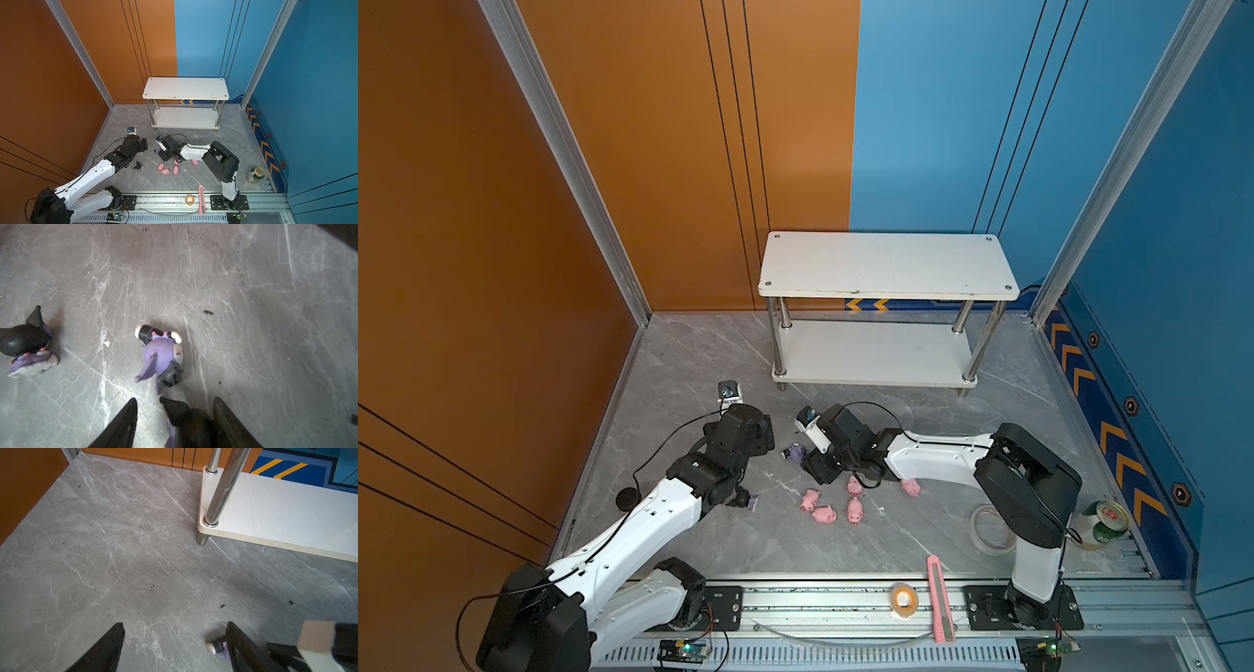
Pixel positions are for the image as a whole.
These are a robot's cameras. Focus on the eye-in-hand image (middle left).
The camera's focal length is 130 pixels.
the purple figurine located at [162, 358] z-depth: 97 millimeters
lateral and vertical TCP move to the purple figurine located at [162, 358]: left 8 millimeters and up 27 millimeters
